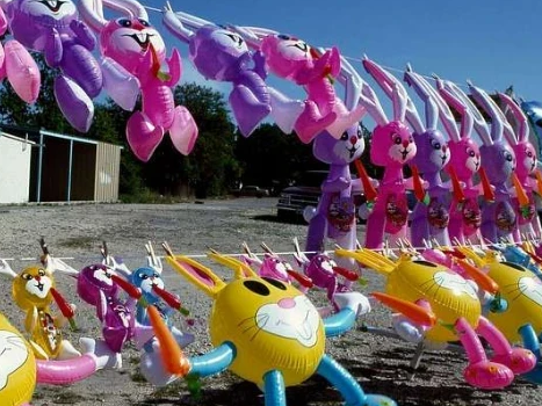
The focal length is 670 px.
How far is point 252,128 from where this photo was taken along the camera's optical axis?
17.2 feet

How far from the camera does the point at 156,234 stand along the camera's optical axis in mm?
15872

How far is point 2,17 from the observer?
396 centimetres

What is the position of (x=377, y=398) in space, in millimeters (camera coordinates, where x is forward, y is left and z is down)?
(3699, -573, 1067)

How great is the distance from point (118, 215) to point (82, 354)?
16.3 m

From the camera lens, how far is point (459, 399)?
6597mm

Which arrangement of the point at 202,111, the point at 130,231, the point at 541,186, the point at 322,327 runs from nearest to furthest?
the point at 322,327 < the point at 541,186 < the point at 130,231 < the point at 202,111

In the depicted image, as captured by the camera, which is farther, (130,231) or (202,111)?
(202,111)

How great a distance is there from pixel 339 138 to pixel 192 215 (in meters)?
15.8

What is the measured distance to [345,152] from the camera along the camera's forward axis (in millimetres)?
6853

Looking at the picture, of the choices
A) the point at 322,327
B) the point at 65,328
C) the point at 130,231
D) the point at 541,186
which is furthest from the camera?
the point at 130,231

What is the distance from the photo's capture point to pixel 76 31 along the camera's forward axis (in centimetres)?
440

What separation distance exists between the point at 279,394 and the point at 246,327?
0.38 meters

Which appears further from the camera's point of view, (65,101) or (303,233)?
(303,233)

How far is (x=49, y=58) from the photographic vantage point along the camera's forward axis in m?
4.29

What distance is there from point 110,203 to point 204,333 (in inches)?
725

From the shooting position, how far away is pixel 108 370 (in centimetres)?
656

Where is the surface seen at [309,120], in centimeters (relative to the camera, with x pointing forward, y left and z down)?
(577, -31, -69)

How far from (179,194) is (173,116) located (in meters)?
29.4

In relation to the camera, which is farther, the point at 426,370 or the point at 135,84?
the point at 426,370

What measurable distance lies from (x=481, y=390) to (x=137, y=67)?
187 inches

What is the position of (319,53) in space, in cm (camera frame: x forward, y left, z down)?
(606, -41, -130)

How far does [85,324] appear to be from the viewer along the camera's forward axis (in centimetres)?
808
